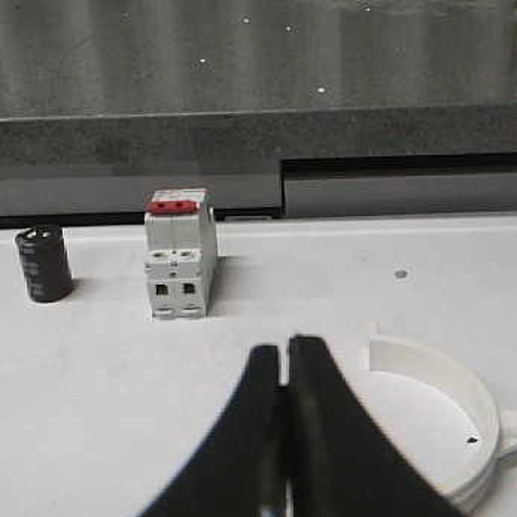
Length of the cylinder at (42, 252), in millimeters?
Around 53 millimeters, longest side.
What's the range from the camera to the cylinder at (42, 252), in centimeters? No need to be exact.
The camera is 49 centimeters from the cylinder at (42, 252).
